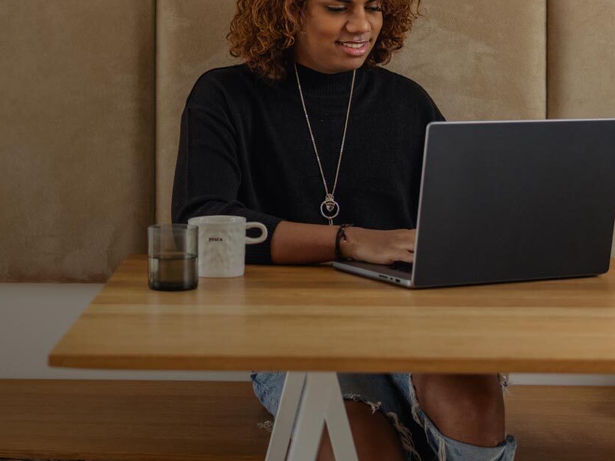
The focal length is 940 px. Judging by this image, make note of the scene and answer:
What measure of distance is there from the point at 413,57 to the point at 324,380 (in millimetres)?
1184

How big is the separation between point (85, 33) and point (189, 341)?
4.43 feet

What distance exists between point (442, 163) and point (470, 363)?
366mm

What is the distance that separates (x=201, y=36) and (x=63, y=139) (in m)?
0.39

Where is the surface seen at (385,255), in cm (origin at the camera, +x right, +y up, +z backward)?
(12, -4, -140)

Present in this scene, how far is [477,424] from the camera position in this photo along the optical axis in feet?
4.29

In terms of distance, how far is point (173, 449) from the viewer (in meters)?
1.72

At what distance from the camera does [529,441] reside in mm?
1749

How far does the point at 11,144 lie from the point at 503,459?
135cm

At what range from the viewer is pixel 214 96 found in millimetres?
1785

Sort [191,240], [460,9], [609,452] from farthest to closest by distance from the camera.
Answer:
[460,9], [609,452], [191,240]

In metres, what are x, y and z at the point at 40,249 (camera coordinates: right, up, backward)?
(-0.61, -0.04, -2.16)

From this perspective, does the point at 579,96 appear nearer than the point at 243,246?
No

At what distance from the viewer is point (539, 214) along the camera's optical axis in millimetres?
1303

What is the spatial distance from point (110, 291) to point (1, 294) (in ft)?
3.60

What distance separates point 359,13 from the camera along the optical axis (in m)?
1.79

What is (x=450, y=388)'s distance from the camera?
132cm

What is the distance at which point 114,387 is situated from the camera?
2115 millimetres

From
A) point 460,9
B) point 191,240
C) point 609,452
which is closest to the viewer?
point 191,240

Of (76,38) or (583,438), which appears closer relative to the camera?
(583,438)

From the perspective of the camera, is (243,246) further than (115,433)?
No

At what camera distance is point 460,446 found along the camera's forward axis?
1.31 metres

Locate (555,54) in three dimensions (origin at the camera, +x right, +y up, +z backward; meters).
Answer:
(0.57, 0.40, -2.13)
